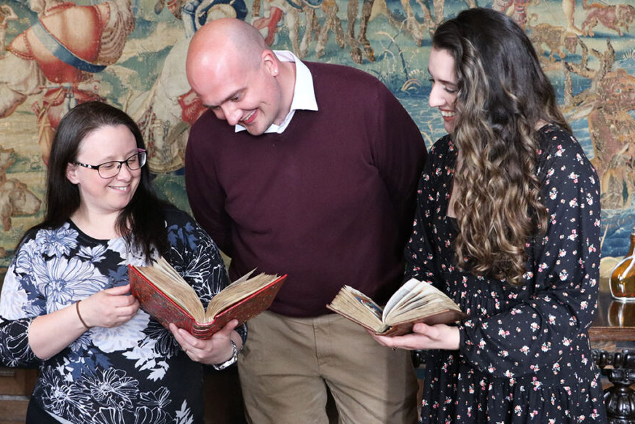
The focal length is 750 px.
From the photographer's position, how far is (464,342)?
2248 mm

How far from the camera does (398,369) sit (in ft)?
10.3

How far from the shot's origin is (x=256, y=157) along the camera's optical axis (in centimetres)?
297

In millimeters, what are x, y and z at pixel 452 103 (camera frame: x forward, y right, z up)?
(2240, 401, 323)

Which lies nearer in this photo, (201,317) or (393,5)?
(201,317)

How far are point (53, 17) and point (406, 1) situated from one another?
2014 millimetres

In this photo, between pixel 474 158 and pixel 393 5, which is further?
pixel 393 5

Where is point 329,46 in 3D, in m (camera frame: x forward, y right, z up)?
(4.23, 0.07, 0.93)

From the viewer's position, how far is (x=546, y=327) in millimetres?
2144

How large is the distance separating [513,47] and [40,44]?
10.1 feet

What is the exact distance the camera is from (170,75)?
430 cm

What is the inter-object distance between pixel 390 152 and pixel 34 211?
2461mm

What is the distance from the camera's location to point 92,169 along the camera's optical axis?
8.29 ft

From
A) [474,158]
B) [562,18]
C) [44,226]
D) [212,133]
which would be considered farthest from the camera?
[562,18]

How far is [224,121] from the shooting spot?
3061mm

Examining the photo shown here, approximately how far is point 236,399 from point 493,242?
2.70 m

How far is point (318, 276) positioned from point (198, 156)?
720mm

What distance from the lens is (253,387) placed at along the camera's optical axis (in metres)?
3.28

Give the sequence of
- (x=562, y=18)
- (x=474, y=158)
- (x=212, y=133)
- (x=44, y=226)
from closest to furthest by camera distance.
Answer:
(x=474, y=158)
(x=44, y=226)
(x=212, y=133)
(x=562, y=18)

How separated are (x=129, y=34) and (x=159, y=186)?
2.91 ft

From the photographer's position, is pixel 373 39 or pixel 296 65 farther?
pixel 373 39

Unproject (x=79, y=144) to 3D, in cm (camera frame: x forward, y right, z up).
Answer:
(254, -81, 23)

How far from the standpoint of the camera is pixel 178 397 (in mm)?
2503
